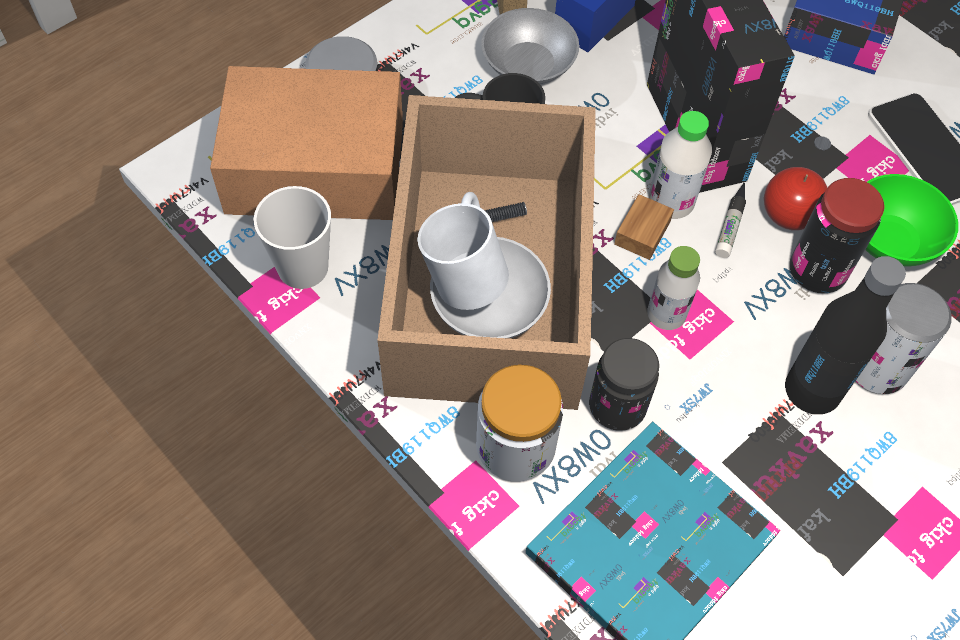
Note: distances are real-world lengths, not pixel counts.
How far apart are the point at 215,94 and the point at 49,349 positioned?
0.67 meters

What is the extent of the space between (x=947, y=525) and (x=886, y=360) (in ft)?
0.56

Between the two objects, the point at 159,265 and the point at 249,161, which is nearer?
the point at 249,161

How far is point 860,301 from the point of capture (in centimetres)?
100.7

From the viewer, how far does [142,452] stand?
202.1 centimetres

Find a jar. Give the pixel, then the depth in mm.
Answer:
(518, 422), 1032 mm

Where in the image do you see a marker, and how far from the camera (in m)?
(731, 224), 1.258 m

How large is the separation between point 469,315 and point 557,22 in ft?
1.37

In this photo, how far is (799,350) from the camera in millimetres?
1200

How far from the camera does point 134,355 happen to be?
2.12m

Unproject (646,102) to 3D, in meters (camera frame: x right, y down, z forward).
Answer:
(0.201, -0.263, 1.364)

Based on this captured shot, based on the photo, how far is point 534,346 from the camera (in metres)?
1.06

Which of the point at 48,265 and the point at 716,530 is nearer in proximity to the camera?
the point at 716,530

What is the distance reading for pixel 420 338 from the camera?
106.0 centimetres

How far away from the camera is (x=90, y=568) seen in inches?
75.39

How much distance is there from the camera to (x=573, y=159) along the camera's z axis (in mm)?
1264

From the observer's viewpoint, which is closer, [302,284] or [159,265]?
[302,284]

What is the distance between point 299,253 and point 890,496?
639 millimetres

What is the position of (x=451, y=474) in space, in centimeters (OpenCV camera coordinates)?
(-2.8, 15.4, 112.2)
